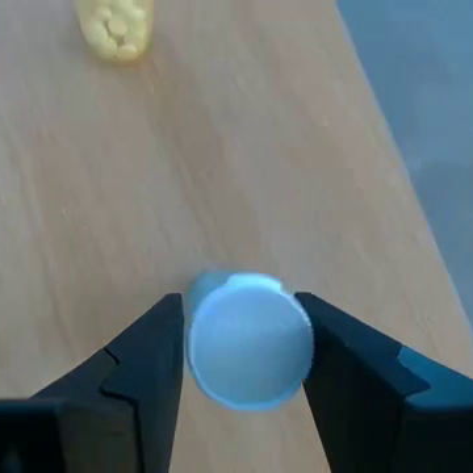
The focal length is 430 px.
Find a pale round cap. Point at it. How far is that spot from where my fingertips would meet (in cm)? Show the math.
Where the fingertips would meet: pixel (246, 309), depth ≈ 10.9 cm
Pale round cap: pixel (250, 338), depth ≈ 8.7 cm
Ahead = object depth - fingertip depth = 8.7 - 10.9 = -2.2 cm
Right of the fingertips ≈ -0.1 cm
Down from the fingertips ≈ 0.2 cm
Total distance = sqrt(ahead^2 + right^2 + down^2) = sqrt((-2.2)^2 + (-0.1)^2 + 0.2^2) = 2.2 cm
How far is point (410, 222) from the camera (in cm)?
16.1
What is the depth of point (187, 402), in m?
0.147
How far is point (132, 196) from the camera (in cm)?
14.2
